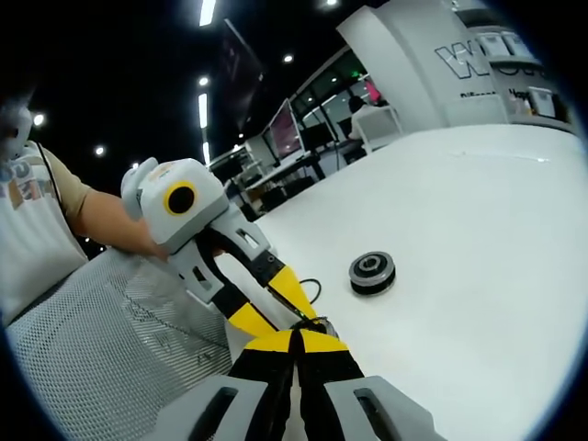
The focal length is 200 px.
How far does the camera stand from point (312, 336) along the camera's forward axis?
0.094 metres

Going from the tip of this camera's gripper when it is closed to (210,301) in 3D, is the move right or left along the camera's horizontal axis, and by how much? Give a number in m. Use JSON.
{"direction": "left", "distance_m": 0.070}

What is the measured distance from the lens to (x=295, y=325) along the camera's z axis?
138 mm

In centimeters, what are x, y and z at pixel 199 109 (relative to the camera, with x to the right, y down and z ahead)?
(-143.5, -183.6, 218.9)

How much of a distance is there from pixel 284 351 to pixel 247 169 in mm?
3759

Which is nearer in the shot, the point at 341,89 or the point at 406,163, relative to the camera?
the point at 406,163

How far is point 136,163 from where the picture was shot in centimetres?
252.9

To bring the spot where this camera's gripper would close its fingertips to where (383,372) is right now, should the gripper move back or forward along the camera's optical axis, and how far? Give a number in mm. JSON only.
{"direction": "back", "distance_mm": 35}

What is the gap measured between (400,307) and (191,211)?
0.606 feet

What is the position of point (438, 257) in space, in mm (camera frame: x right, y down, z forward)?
(133, 23, 146)

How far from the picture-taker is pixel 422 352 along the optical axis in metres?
0.087

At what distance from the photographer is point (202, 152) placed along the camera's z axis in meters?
3.959

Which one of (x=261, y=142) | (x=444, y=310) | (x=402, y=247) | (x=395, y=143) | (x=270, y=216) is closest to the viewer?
(x=444, y=310)

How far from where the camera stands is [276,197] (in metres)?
3.165

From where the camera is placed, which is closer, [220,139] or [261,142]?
[220,139]

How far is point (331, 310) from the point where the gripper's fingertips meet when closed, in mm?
47

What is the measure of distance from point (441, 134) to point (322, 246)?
80.8cm

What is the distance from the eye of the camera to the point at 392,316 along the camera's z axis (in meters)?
0.125

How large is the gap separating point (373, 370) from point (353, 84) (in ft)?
12.343

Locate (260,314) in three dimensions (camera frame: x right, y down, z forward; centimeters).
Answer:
(-2.6, 5.7, 12.8)

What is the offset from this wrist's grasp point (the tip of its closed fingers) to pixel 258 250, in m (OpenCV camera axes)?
(-0.034, -0.048, 0.028)

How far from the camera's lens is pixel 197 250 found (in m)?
0.155

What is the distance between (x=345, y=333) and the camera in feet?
0.440

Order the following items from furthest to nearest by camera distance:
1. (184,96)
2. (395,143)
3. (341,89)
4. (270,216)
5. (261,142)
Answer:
(261,142)
(341,89)
(184,96)
(395,143)
(270,216)

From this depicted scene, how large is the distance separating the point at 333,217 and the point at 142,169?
0.302 m

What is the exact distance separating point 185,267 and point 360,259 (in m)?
0.160
